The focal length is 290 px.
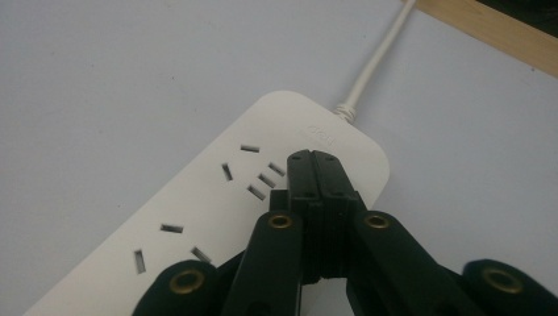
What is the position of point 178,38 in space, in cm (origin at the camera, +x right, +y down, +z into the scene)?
(-6.5, -7.9, 18.6)

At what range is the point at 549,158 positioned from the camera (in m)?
0.174

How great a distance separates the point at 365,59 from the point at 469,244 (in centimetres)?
12.8

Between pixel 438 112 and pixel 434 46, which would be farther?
pixel 434 46

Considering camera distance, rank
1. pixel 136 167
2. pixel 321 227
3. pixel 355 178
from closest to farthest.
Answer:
pixel 321 227 → pixel 355 178 → pixel 136 167

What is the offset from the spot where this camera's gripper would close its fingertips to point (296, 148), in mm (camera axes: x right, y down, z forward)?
(-1, -13, 7)

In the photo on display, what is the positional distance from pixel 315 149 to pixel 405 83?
0.109 meters

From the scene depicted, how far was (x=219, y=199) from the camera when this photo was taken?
105mm

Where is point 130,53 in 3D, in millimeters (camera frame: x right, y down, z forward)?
(-91, -65, 175)

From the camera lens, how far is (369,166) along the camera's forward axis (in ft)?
0.393

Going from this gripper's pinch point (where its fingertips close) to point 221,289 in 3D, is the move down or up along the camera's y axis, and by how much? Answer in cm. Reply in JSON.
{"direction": "down", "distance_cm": 1.9}

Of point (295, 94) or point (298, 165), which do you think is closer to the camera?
point (298, 165)

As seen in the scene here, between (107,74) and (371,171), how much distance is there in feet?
0.512

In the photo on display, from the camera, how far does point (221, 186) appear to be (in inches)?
4.23

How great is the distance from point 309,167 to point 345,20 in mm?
169

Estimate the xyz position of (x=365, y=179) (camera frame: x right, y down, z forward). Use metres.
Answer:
(0.036, 0.008, 0.116)

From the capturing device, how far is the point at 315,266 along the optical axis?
79 millimetres

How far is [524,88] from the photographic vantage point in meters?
0.202

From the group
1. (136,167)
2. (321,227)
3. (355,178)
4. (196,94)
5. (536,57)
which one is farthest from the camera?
(536,57)

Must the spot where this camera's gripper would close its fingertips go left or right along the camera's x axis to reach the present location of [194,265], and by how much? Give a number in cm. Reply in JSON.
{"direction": "left", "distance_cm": 2.7}

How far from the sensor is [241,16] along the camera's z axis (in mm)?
204

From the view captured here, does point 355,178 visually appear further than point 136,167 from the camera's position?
No

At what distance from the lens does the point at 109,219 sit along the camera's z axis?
0.127 m

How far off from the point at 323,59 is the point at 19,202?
0.592 ft

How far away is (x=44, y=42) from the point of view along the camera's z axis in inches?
6.76

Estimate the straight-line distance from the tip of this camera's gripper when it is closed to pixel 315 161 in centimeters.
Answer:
1.9

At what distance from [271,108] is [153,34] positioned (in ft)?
0.373
